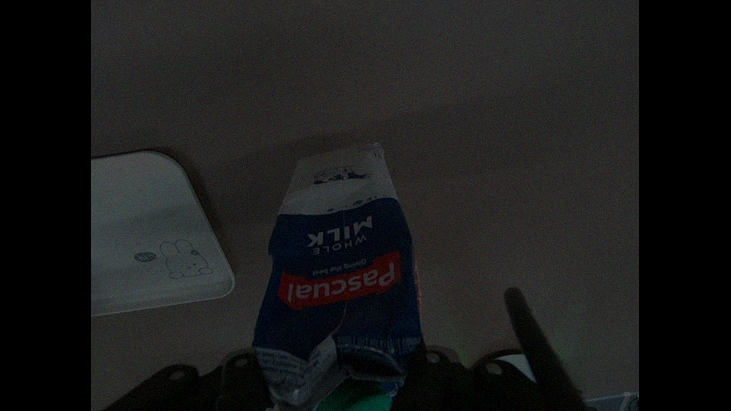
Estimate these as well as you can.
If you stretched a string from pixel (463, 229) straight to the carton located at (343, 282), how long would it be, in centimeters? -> 33.0cm
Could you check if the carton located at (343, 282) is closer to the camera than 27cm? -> yes
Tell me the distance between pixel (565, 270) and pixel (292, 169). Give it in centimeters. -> 41.9cm
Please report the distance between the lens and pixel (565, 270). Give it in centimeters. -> 48.9cm
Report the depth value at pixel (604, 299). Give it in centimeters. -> 53.0cm
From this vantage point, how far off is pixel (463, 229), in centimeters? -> 43.5cm
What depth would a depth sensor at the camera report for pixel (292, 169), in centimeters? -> 37.4cm
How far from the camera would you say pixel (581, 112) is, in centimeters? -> 35.7cm
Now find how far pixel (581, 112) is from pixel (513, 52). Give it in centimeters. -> 10.9cm
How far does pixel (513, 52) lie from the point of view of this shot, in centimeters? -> 31.9cm
